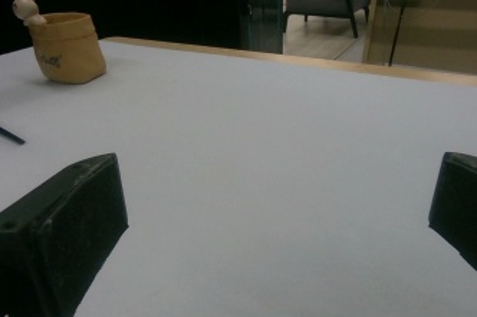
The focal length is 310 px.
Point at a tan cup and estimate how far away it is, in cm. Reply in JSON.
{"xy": [63, 39], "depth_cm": 38.7}
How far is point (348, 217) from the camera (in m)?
0.201
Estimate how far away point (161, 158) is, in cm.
26.9
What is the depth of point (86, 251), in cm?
7.2
